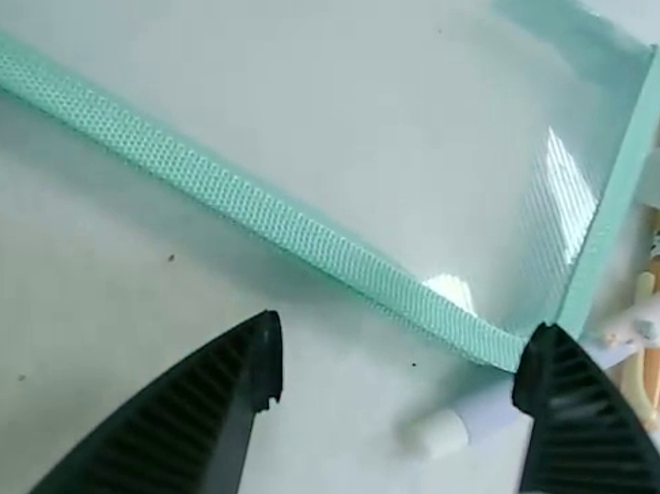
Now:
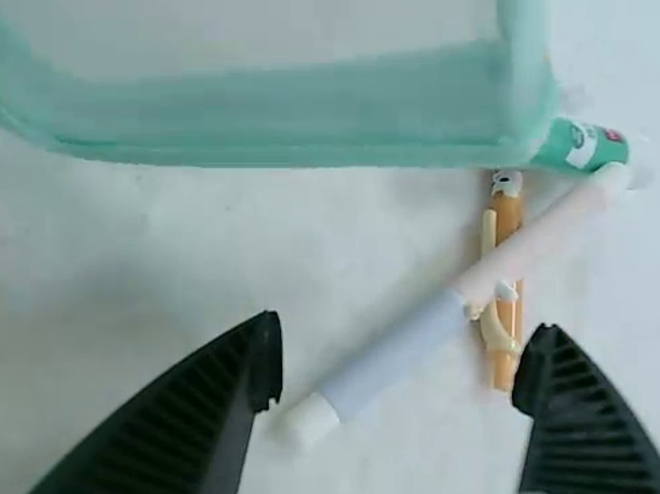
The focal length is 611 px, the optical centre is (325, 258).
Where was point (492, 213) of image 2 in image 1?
[649, 276]
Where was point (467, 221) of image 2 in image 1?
[621, 278]
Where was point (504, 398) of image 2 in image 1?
hidden
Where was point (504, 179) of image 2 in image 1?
out of view
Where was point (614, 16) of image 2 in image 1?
out of view
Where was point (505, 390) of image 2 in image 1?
hidden
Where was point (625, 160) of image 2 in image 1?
out of view
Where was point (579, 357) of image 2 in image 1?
on the gripper
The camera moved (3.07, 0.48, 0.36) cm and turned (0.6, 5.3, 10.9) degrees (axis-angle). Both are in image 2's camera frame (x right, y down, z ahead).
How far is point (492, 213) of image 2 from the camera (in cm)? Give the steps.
In image 1: (649, 276)
Lens distortion: small
Corrected for the turn = (649, 276) rotated by (-0.6, -5.3, -10.9) degrees = (578, 228)
Parallax in x = 578 - 492 = 86 px
Pixels from centre = 578 - 325 = 253 px
Depth = (focal length * move right - pixels from centre * move ahead) / parallax = (611 * 3.07 - 253 * 0.36) / 86 = (1875.77 - 91.08) / 86 = 1784.69 / 86 = 20.8 cm
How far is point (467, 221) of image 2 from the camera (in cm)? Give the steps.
In image 1: (621, 278)
Lens distortion: small
Corrected for the turn = (621, 278) rotated by (-0.6, -5.3, -10.9) degrees = (553, 235)
Parallax in x = 553 - 467 = 86 px
Pixels from centre = 553 - 325 = 228 px
Depth = (focal length * move right - pixels from centre * move ahead) / parallax = (611 * 3.07 - 228 * 0.36) / 86 = (1875.77 - 82.08) / 86 = 1793.69 / 86 = 20.9 cm
